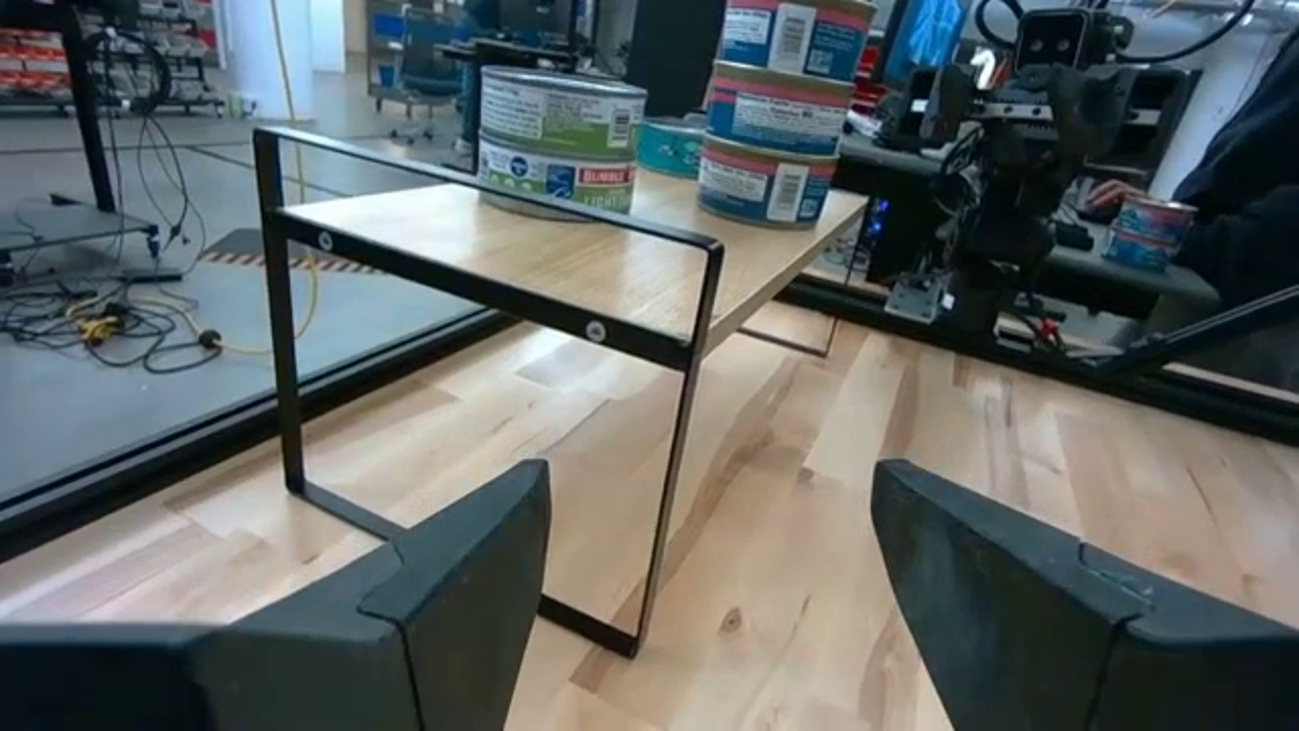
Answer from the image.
Can I get the width of the tuna can located at (778, 110)?
A) 3.9 cm
B) 2.8 cm
A)
How far from the camera would you say the teal tin located at (670, 149) is?
A) 50.4 cm
B) 97.1 cm
A)
Check the length of the tuna can located at (778, 110).
A) 46.4 cm
B) 7.5 cm
C) 13.8 cm
D) 25.3 cm
B)
Tell me the distance between the tuna can located at (778, 110) and the blue-and-red-labelled tin located at (1147, 230).
A) 39.9 cm
B) 19.9 cm
C) 80.0 cm
D) 160.5 cm
C)
